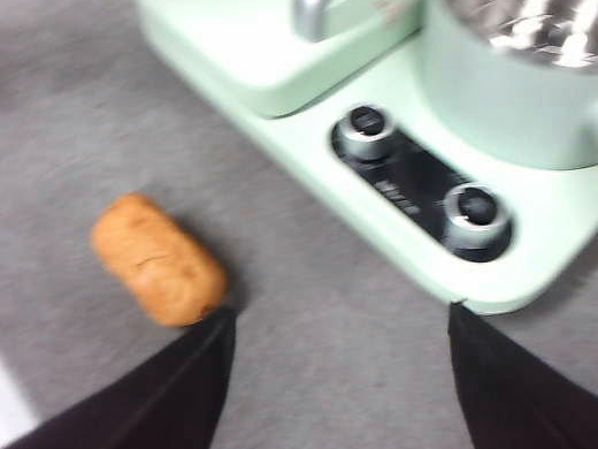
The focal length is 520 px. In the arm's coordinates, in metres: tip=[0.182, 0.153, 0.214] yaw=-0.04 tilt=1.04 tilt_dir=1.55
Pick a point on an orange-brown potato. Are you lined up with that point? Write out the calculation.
Orange-brown potato: at (156, 257)
Spot straight below the gripper: below the image
Offset right in the image ~ -0.109 m
Offset up in the image ~ 0.104 m
Image right, in the arm's axes = (cos(yaw), sin(yaw)) = (cos(-0.04), sin(-0.04)) = (0.999, -0.040)
Image up, in the arm's axes = (-sin(yaw), cos(yaw)) = (0.040, 0.999)
Move = offset right * image right + offset up * image up = -0.109 * (0.999, -0.040) + 0.104 * (0.040, 0.999) = (-0.105, 0.108) m
Goal = tip + move = (0.182, 0.153) + (-0.105, 0.108) = (0.077, 0.261) m
Distance to move = sqrt((-0.105)**2 + 0.108**2) = 0.151 m
Lined up (within 0.02 m)? 0.151 >= 0.02, so no
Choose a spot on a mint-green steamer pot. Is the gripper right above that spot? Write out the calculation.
Mint-green steamer pot: at (538, 61)
Spot straight below the gripper: below the image
Offset right in the image ~ 0.097 m
Offset up in the image ~ 0.165 m
Image right, in the arm's axes = (cos(yaw), sin(yaw)) = (cos(-0.04), sin(-0.04)) = (0.999, -0.040)
Image up, in the arm's axes = (-sin(yaw), cos(yaw)) = (0.040, 0.999)
Move = offset right * image right + offset up * image up = 0.097 * (0.999, -0.040) + 0.165 * (0.040, 0.999) = (0.104, 0.161) m
Goal = tip + move = (0.182, 0.153) + (0.104, 0.161) = (0.286, 0.314) m
Distance to move = sqrt(0.104**2 + 0.161**2) = 0.192 m
Lined up (within 0.02 m)? 0.192 >= 0.02, so no
